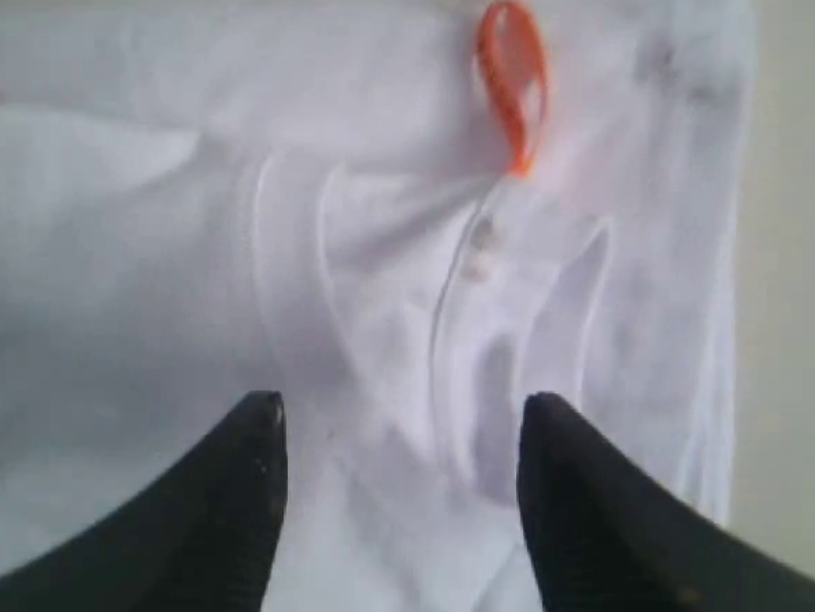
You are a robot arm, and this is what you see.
I need the distance between the fingertips and the orange neck tag seen at (512, 61). [millimeters] Just the number. 120
